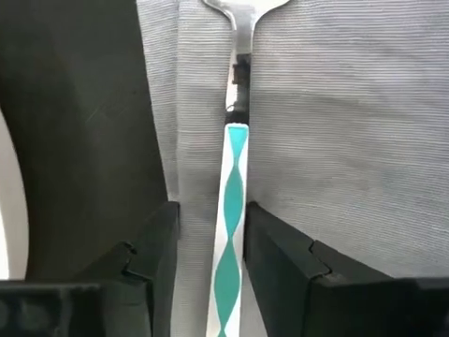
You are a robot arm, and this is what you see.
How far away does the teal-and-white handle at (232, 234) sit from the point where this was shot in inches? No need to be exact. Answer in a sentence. The camera is separated from the teal-and-white handle at (232, 234) by 4 inches.
